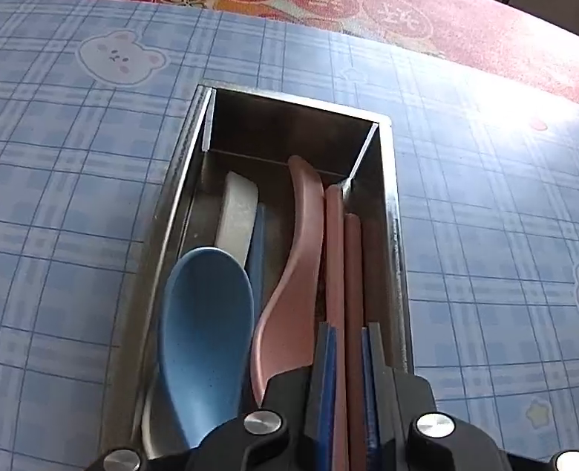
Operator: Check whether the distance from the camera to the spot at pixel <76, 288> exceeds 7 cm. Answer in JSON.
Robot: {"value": true}
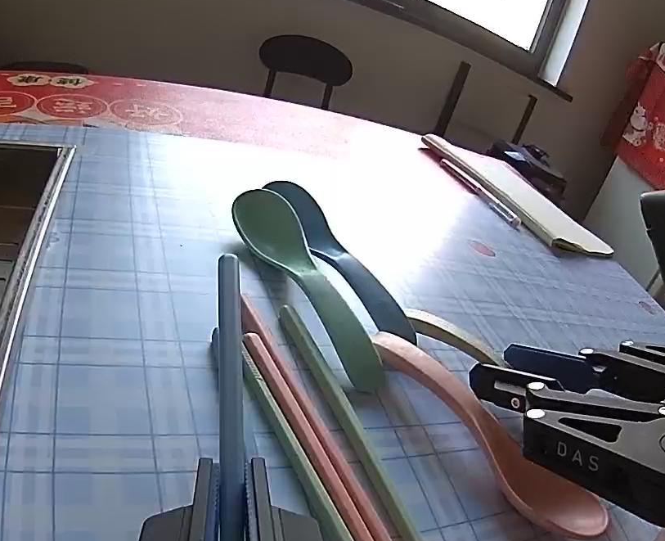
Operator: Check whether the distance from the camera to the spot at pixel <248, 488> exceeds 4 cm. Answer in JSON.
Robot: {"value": true}
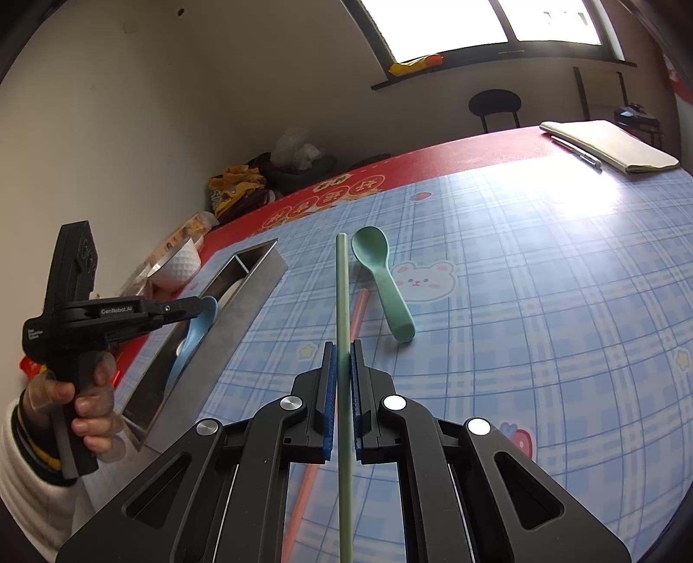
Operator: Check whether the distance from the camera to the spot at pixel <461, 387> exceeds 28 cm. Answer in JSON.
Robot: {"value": false}
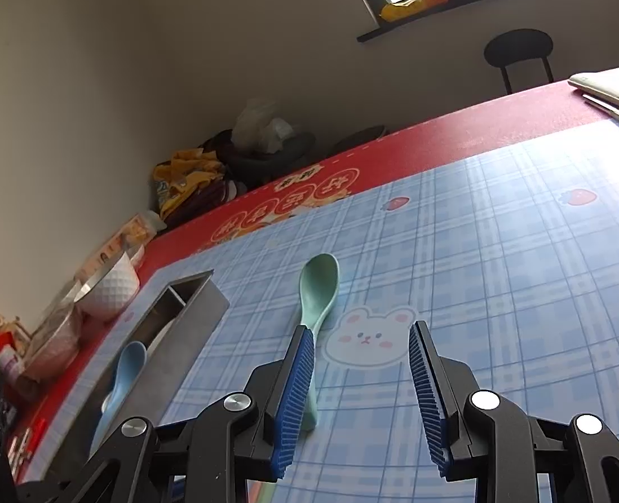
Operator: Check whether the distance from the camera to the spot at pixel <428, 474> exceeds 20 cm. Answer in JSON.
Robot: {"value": false}
